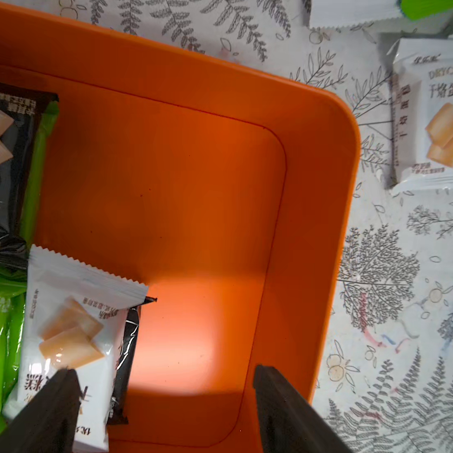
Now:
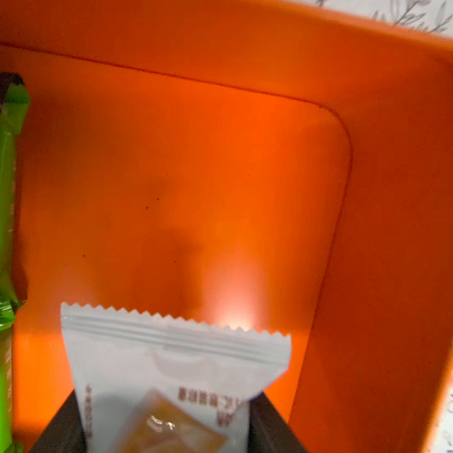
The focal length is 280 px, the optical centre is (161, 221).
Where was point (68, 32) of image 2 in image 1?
[95, 68]
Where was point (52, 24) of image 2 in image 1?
[86, 63]
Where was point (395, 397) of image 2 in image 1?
[309, 312]
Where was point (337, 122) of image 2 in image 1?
[276, 140]
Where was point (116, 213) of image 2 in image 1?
[118, 199]
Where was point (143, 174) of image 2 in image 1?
[139, 170]
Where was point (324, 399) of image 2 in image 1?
[271, 338]
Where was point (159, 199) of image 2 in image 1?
[151, 190]
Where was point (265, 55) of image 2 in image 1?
[223, 91]
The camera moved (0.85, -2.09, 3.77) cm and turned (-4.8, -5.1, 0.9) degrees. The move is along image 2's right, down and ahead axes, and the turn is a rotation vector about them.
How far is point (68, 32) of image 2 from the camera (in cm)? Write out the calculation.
In image 1: (95, 68)
Lens distortion: small, but non-square pixels can throw off triangulation
Estimated depth ≈ 8.6 cm
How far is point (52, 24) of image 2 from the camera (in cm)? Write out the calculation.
In image 1: (86, 63)
Lens distortion: small, but non-square pixels can throw off triangulation
Estimated depth ≈ 8.2 cm
